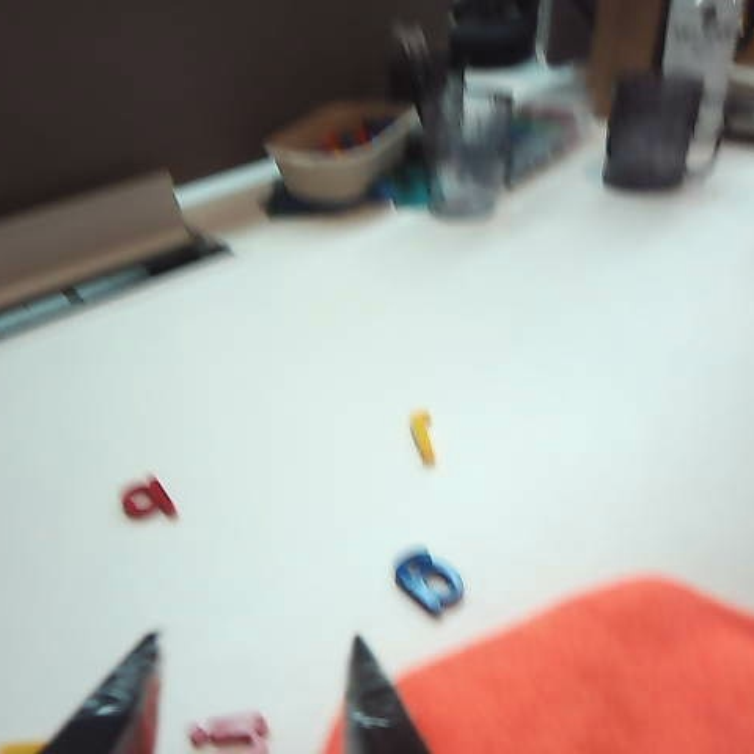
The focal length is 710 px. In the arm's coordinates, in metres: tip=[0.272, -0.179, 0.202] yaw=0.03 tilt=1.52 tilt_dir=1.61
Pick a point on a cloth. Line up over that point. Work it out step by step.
Cloth: pixel (592, 677)
Spot straight below the gripper: below the picture
Offset right in the picture: about 0.083 m
Offset up in the picture: about 0.102 m
Picture right, in the arm's axes = (cos(yaw), sin(yaw)) = (cos(0.03), sin(0.03)) = (1.000, 0.030)
Picture up, in the arm's axes = (-sin(yaw), cos(yaw)) = (-0.030, 1.000)
Move = offset right * picture right + offset up * picture up = 0.083 * (1.000, 0.030) + 0.102 * (-0.030, 1.000) = (0.080, 0.104) m
Goal = tip + move = (0.272, -0.179) + (0.080, 0.104) = (0.352, -0.075) m
Length of the move = sqrt(0.080^2 + 0.104^2) = 0.131 m
Already lined up (within 0.02 m)? 0.131 >= 0.02, so no
